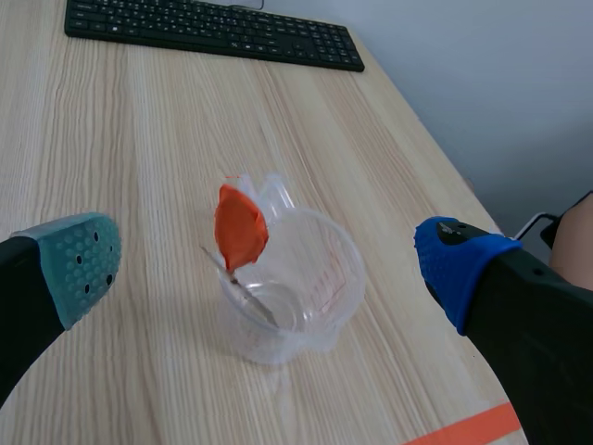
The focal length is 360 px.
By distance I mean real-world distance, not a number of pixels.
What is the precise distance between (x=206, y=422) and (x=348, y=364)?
11.2cm

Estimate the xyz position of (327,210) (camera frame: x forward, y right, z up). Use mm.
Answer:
(375, 26, 10)

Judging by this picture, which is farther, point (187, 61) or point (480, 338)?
point (187, 61)

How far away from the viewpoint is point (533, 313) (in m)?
0.071

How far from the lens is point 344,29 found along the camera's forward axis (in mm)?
620

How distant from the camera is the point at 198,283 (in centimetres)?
28.8

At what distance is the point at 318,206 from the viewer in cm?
37.5

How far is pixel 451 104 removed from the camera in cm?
68.8

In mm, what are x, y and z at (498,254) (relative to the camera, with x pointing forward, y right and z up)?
(83, 45, -8)

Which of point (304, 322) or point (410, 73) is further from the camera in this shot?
point (410, 73)

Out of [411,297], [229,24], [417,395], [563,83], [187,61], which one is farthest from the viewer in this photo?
[563,83]

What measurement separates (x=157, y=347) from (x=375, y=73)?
20.50 inches

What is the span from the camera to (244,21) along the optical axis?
1.767ft

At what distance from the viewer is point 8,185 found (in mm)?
293

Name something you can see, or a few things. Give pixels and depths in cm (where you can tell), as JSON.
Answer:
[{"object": "black keyboard", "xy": [214, 31], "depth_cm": 50.2}, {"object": "clear plastic measuring cup", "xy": [315, 297]}]

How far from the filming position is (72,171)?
1.044ft

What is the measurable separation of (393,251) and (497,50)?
1.521 feet

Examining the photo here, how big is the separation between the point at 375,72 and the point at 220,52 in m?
0.253
